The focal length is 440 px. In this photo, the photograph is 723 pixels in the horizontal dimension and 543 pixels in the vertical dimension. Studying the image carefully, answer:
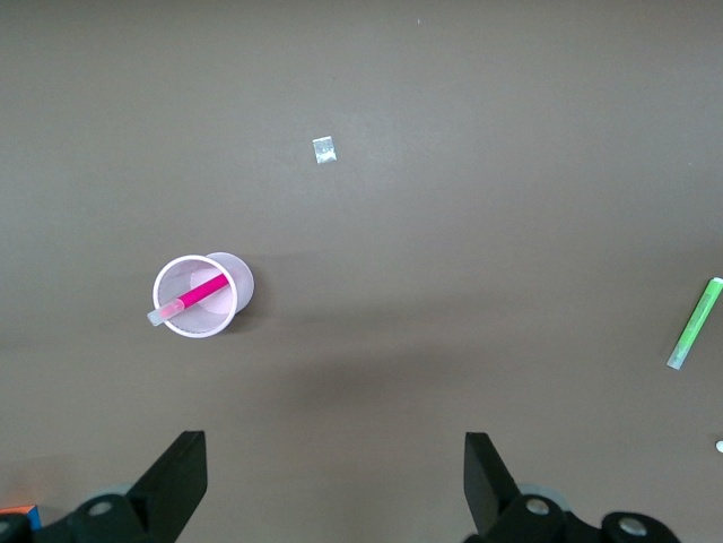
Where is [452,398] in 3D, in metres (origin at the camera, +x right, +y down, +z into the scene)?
(0.118, 0.165, 0.589)

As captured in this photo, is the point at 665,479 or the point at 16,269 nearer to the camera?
the point at 16,269

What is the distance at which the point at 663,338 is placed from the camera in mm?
582

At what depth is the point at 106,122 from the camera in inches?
20.88

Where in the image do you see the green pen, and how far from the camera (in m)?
[695,324], 0.572 m

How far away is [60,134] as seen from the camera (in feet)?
1.742

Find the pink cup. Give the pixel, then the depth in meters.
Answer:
(234,279), 0.486 meters

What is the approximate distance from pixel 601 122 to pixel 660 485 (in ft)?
1.663

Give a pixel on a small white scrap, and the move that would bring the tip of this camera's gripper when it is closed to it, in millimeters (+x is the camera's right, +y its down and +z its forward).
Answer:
[324, 151], offset (-39, -217, 375)

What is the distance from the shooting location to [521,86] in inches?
20.94

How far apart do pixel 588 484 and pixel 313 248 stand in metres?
0.505

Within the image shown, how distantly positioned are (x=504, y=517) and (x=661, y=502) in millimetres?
695

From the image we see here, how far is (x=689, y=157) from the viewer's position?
547 millimetres

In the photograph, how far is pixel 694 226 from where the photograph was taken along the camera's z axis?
0.560 m

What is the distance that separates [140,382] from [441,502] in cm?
44.4

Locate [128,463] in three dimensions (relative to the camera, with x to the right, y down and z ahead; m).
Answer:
(-0.325, 0.256, 0.596)

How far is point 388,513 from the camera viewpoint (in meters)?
0.613

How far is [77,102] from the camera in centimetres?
52.6

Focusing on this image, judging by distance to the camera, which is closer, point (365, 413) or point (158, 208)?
point (158, 208)
